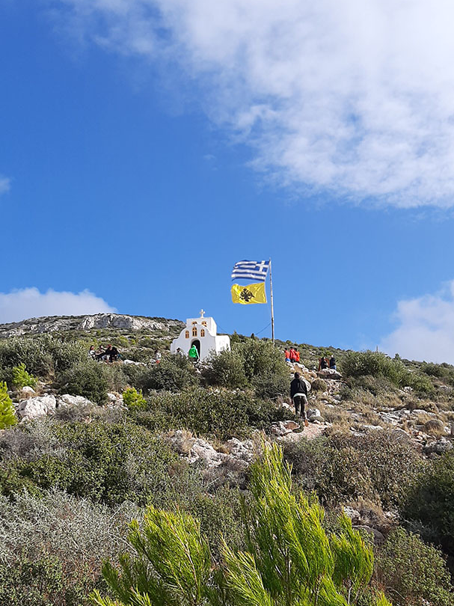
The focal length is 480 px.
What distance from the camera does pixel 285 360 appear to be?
1893 centimetres

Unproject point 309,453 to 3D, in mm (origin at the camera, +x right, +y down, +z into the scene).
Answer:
(1261, 2330, 7191)

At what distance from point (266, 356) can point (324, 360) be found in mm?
7460

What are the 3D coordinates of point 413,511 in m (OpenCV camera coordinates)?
(2.21, 2.47, 5.52)

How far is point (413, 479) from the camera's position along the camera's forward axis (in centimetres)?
620

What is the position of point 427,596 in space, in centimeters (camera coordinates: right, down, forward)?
(168, 246, 386)

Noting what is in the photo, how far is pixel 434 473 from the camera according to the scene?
6.00 metres

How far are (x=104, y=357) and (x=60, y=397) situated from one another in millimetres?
9345

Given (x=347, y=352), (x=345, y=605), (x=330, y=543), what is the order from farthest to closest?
(x=347, y=352) → (x=330, y=543) → (x=345, y=605)

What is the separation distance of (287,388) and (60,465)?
33.0 feet

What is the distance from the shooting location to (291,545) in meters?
2.08

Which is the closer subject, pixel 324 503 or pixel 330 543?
pixel 330 543

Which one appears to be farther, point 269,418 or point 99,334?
point 99,334

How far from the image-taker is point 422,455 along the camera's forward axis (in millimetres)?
7886

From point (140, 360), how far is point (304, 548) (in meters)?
20.8

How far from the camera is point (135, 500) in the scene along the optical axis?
17.1ft

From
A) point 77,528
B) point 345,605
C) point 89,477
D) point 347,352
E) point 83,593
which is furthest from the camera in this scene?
point 347,352

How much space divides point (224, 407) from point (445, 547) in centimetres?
594

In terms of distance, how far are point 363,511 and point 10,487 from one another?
161 inches

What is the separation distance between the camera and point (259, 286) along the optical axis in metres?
23.5

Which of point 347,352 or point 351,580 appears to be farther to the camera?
point 347,352

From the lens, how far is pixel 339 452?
7.09 m

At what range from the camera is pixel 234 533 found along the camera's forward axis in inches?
143
